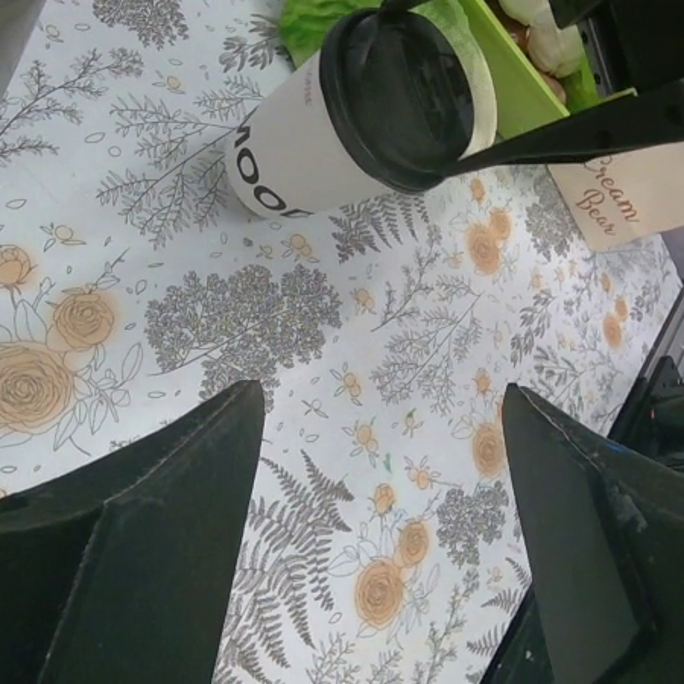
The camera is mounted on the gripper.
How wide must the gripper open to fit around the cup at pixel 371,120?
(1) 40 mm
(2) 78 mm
2
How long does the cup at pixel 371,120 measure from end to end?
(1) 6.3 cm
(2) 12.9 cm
2
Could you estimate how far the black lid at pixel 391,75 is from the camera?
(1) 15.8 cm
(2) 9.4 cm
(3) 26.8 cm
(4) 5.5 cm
3
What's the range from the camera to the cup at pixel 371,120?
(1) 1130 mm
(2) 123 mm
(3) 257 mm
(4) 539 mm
3
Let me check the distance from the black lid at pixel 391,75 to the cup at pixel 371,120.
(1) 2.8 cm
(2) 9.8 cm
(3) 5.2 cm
1
